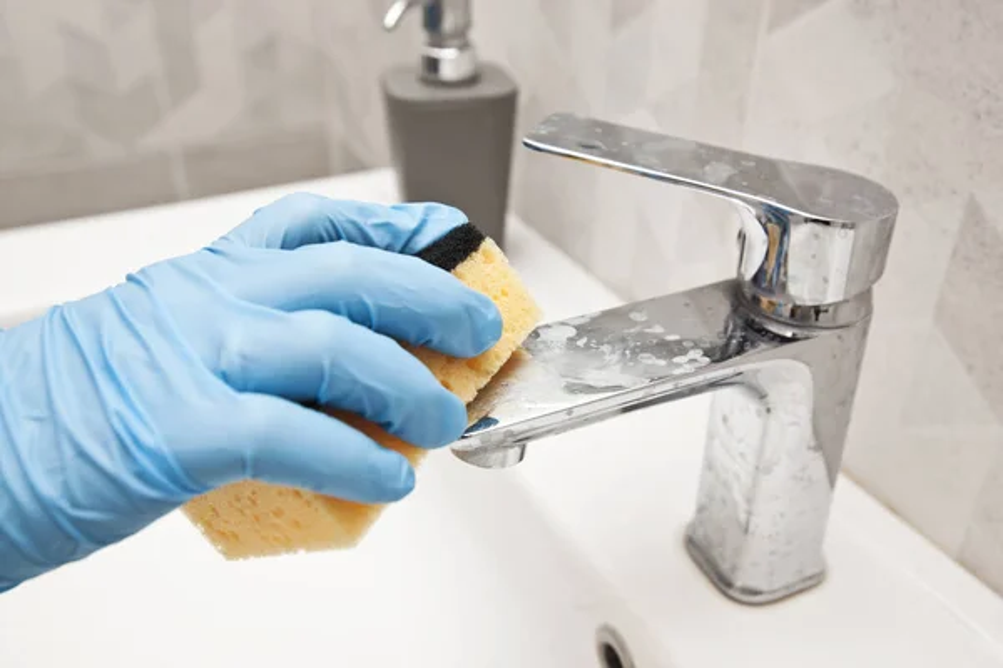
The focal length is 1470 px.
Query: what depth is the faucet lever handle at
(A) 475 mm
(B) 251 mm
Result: A
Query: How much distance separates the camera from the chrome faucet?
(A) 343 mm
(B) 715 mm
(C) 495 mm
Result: C
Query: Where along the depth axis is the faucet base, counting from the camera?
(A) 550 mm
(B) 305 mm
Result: A
